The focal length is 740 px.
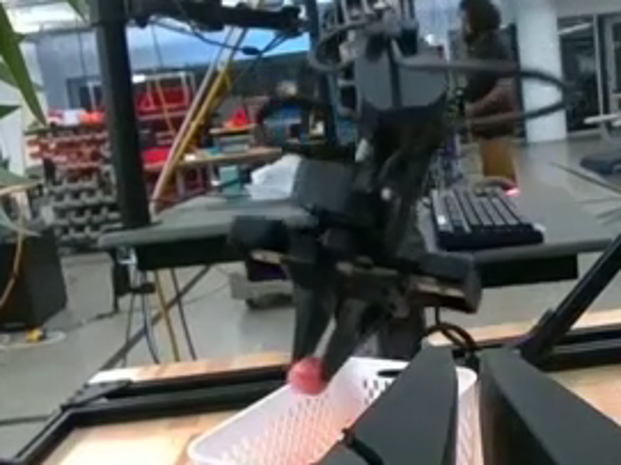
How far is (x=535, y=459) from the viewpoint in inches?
2.85

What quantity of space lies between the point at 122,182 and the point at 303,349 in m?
0.748

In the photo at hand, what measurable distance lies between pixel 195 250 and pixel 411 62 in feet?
2.418

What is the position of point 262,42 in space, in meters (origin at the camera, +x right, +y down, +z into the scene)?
(-0.085, -0.356, 1.419)

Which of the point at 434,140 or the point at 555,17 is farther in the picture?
the point at 555,17

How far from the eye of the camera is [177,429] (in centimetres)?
76.7

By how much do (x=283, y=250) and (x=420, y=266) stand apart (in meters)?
0.098

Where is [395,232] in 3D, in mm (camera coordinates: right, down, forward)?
(60, 0, 513)

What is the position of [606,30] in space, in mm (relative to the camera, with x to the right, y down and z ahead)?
(1962, -1340, 4746)

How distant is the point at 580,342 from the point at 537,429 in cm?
76.7

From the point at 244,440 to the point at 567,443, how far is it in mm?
519

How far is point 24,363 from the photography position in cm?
367.1

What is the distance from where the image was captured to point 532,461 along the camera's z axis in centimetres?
7.3

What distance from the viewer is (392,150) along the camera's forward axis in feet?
1.663

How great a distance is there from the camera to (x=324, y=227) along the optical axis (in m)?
0.515

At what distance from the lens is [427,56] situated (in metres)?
0.492

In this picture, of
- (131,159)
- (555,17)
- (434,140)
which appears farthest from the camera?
(555,17)

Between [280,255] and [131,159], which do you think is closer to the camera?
[280,255]

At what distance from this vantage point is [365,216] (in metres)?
0.503

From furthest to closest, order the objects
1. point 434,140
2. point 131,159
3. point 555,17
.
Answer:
point 555,17 > point 131,159 > point 434,140

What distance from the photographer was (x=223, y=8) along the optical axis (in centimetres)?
130.0

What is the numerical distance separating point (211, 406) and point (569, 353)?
38.4 centimetres
